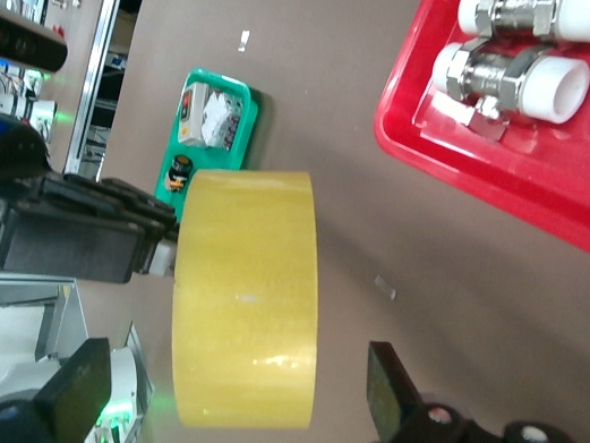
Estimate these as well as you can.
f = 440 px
What left-right shift would put the TCP in line with the tray seen at column 562, row 178?
Answer: Right by 21.7 centimeters
How far is the tray seen at column 562, row 178 beyond where the jaws currently end, along the gripper axis?
Answer: 14.8 centimeters
In its own camera frame, must the tool tip rise or drop to point straight at the tray seen at column 562, row 178?
Answer: Up
